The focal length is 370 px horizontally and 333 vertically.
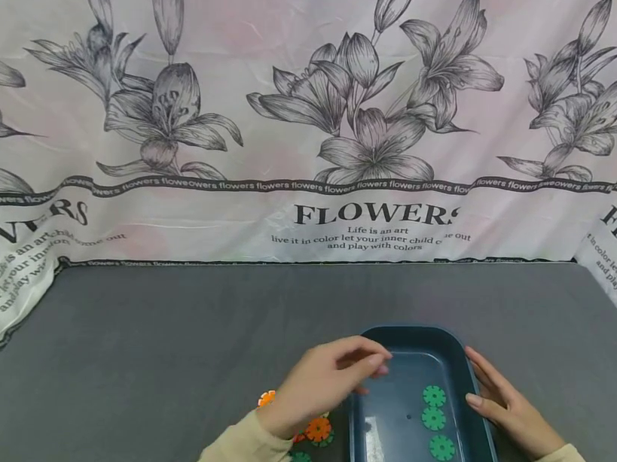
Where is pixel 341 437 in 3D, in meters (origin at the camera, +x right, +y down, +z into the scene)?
(0.043, 0.295, 0.459)

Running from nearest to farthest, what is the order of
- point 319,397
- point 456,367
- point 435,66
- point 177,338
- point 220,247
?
point 319,397
point 435,66
point 456,367
point 177,338
point 220,247

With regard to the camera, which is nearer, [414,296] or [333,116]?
[333,116]

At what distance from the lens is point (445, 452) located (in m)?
0.434

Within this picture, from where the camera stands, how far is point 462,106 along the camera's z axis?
0.505 meters

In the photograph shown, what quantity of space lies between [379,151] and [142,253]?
456 millimetres

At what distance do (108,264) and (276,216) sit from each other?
0.337m

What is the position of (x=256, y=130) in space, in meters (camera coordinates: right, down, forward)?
(-0.070, -0.154, 0.531)

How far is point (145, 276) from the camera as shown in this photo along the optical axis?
70.9 cm

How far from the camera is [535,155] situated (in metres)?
0.542

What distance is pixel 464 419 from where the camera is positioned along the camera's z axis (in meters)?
0.458

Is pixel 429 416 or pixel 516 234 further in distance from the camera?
pixel 516 234

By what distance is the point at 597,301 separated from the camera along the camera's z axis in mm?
608

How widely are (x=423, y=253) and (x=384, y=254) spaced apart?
7.5 cm

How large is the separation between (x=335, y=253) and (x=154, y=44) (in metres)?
0.432

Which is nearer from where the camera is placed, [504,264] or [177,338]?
[177,338]

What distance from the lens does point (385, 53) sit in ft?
1.497

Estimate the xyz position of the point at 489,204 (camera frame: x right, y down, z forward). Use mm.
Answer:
(318, -53, 608)

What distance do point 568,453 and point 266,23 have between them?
0.647 m

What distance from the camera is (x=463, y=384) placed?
1.614ft

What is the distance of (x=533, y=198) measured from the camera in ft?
1.977

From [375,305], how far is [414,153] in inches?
11.44

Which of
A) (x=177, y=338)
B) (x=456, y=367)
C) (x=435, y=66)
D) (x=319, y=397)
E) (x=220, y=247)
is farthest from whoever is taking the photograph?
(x=220, y=247)
